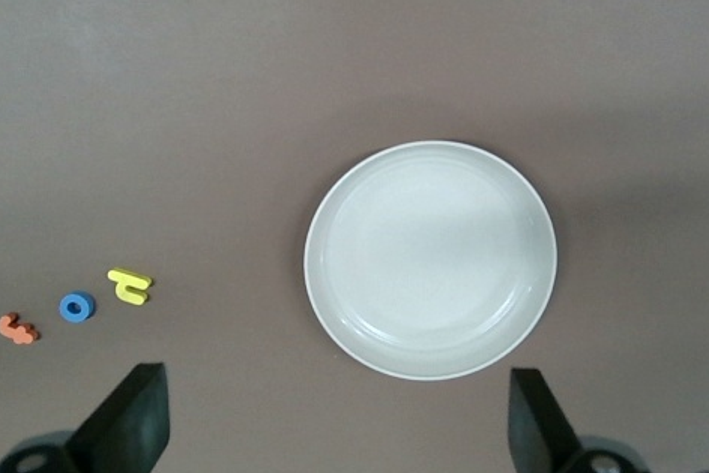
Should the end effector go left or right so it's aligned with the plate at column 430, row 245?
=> right
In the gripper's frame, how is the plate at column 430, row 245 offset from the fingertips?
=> right: 0.053 m, down: 0.038 m, forward: 0.305 m
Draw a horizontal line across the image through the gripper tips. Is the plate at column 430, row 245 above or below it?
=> above
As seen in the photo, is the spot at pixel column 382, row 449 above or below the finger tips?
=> below
